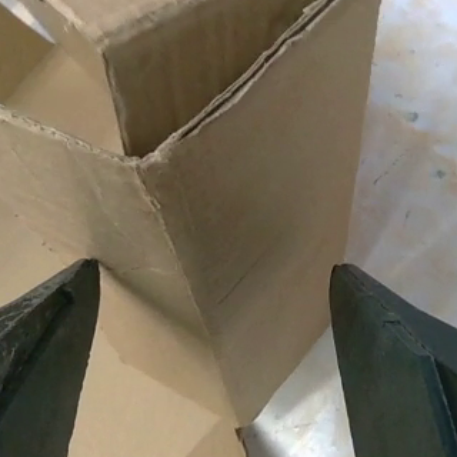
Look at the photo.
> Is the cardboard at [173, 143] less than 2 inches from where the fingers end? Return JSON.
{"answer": false}
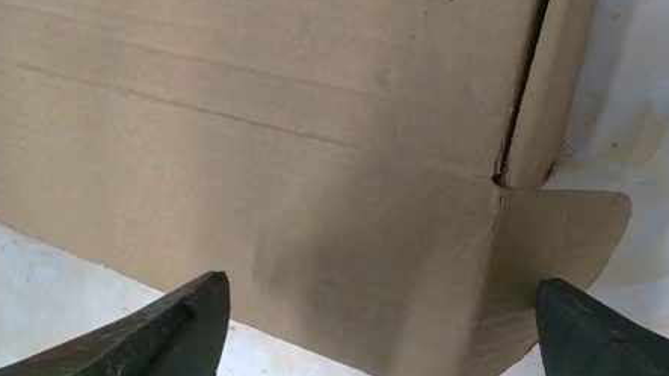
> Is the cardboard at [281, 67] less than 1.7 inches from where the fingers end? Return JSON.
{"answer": false}
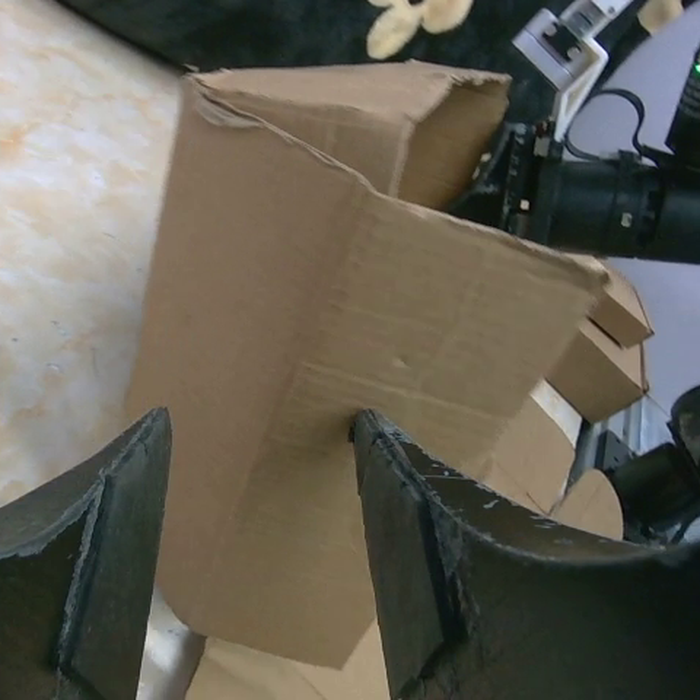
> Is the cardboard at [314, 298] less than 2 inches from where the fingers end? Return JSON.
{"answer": true}
